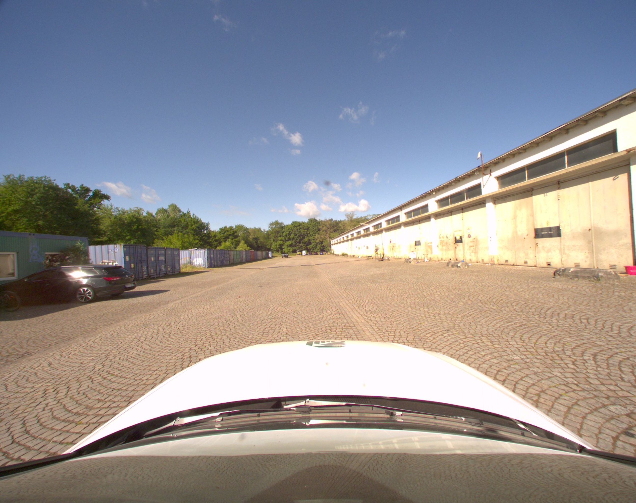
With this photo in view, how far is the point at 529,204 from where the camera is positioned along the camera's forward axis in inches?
443

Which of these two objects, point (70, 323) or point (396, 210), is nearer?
point (70, 323)

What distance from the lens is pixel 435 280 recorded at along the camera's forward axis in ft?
31.2

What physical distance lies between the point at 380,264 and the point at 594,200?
44.6 ft

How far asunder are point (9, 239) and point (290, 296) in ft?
41.3

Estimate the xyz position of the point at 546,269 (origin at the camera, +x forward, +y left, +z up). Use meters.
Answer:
(10.28, -9.69, -0.84)

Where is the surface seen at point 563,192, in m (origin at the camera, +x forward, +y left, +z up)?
(9.79, -9.90, 2.33)

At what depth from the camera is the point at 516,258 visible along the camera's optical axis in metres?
12.1

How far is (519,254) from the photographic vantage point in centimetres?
1194

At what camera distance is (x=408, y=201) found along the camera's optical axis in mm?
22840

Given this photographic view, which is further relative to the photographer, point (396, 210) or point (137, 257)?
point (396, 210)

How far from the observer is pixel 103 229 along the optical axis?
141 feet

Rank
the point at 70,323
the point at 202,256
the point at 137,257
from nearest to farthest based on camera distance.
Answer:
the point at 70,323 < the point at 137,257 < the point at 202,256

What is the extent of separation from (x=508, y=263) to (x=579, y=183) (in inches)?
185

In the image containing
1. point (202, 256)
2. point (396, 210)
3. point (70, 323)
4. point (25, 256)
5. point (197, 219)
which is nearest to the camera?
point (70, 323)

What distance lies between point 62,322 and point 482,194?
61.9ft

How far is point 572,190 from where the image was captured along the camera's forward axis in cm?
944

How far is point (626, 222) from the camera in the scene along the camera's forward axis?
7920 millimetres

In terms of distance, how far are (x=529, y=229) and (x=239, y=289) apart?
13.8m

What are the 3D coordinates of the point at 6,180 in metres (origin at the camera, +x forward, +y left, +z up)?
(31.07, 41.30, 8.94)

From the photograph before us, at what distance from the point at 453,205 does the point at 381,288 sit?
36.2ft

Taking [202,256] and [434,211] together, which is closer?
[434,211]

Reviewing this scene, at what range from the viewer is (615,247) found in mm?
8234
